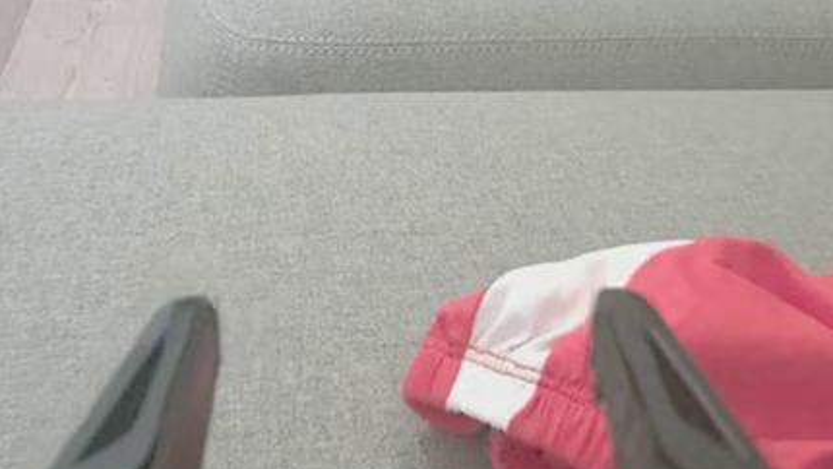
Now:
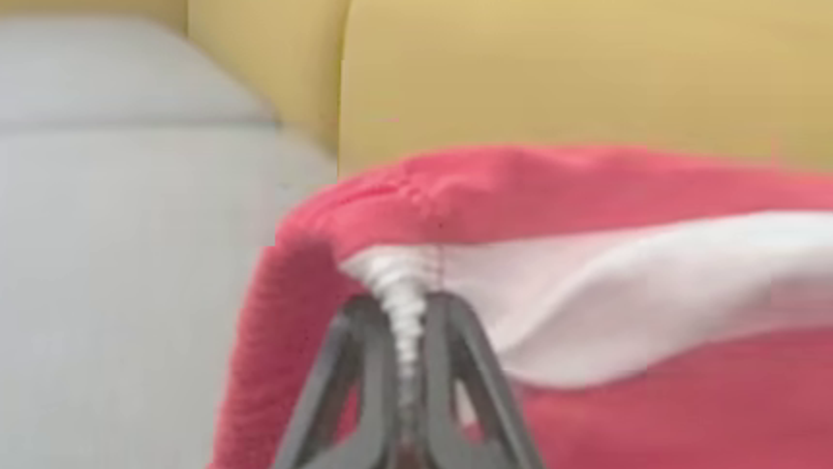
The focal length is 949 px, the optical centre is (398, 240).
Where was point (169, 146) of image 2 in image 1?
out of view
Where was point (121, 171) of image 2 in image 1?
out of view
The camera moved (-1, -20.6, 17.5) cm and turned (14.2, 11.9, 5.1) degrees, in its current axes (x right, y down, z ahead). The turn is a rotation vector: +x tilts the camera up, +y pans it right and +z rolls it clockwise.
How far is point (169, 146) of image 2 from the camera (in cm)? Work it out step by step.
In image 1: out of view, so can't triangulate
Depth by eye ≈ 133.2 cm
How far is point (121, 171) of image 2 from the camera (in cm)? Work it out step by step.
In image 1: out of view, so can't triangulate
Depth by eye ≈ 119.6 cm
